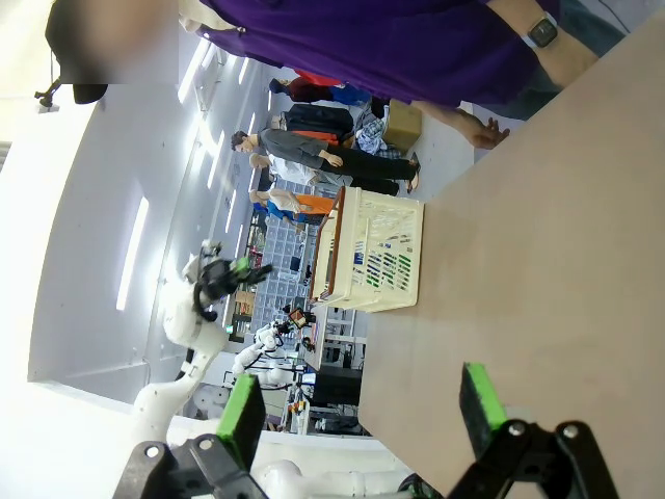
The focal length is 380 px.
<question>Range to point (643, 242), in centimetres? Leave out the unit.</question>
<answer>27.2</answer>
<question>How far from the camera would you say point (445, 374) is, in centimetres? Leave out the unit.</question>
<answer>64.0</answer>
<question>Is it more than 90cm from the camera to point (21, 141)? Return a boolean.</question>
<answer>True</answer>
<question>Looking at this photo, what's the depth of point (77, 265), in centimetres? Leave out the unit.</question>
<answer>241.9</answer>
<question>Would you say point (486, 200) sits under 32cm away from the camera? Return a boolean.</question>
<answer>False</answer>
